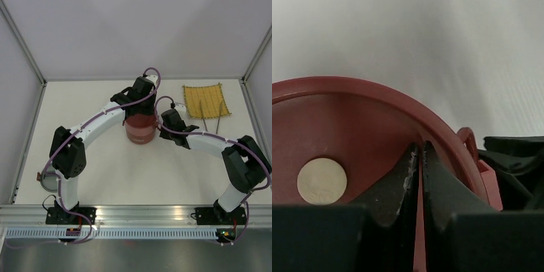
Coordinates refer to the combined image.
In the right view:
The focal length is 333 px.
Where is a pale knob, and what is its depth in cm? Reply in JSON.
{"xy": [321, 179], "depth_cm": 14.4}
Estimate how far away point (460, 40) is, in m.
0.311
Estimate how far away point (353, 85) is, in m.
0.136
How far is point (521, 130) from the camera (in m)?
0.329
